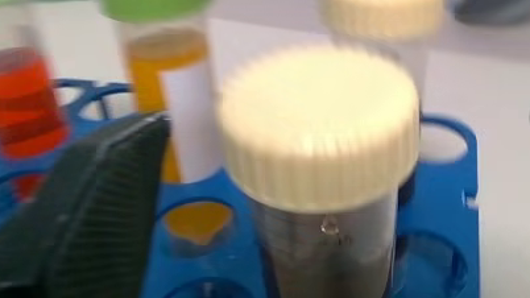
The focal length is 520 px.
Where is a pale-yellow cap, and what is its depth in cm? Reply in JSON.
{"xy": [317, 118], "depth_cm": 8.7}
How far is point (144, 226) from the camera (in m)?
0.083
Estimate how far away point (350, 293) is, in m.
0.105
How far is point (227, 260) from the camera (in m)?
0.152
